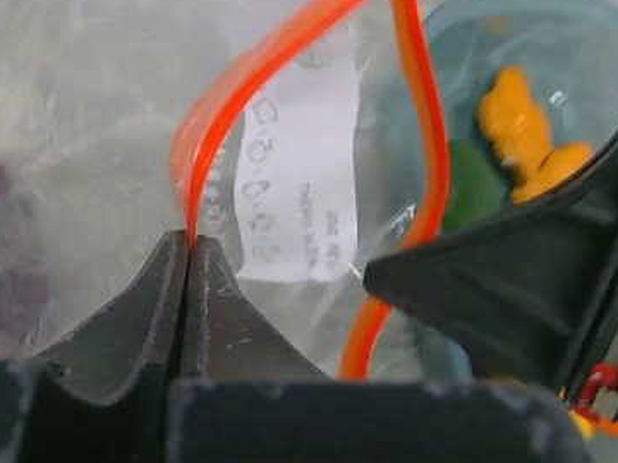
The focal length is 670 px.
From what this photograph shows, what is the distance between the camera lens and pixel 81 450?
0.152ft

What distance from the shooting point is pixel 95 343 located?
0.084 meters

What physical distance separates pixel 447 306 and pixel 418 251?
0.022 meters

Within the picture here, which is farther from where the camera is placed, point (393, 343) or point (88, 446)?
point (393, 343)

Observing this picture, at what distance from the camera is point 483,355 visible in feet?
0.835

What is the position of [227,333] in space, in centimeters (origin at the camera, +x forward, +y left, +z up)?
(9.1, 1.1, -1.4)

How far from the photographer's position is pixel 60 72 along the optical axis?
39.2cm

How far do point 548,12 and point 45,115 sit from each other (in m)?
0.361

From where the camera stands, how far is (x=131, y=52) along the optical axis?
41.3 centimetres

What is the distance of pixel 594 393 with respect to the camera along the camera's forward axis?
229 mm

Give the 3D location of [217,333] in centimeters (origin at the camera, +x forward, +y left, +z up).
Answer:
(9.1, 1.2, -1.4)

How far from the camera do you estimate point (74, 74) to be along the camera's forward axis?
396mm

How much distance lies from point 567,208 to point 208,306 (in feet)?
0.547

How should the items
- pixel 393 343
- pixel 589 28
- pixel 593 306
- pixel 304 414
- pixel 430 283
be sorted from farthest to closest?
pixel 589 28
pixel 393 343
pixel 430 283
pixel 593 306
pixel 304 414

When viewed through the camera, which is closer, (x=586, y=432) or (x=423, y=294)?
(x=423, y=294)

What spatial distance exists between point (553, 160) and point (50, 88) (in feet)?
1.264

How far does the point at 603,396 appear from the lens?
8.87 inches

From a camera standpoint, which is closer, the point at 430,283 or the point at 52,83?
the point at 430,283

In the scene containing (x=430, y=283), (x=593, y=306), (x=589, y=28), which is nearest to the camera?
(x=593, y=306)

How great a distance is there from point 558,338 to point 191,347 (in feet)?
0.611

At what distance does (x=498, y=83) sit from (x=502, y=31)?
62 mm

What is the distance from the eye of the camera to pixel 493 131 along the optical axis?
20.81 inches

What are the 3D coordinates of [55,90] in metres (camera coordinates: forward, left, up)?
(0.390, 0.155, 0.086)
